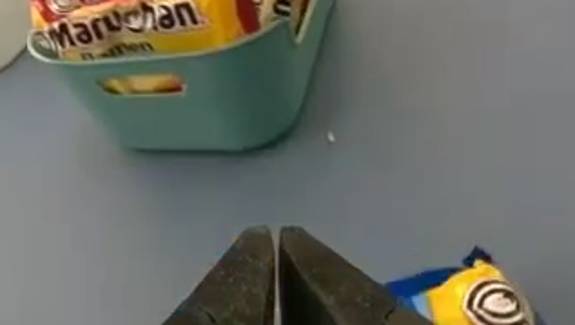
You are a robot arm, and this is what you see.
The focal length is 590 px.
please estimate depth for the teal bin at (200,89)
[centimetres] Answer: 27.3 centimetres
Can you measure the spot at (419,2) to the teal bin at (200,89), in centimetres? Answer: 17.4 centimetres
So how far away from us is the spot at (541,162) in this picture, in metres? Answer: 0.274 metres
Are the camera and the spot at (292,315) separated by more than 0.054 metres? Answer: yes
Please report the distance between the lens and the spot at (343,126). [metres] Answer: 0.316 metres
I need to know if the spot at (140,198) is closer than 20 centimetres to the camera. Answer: no
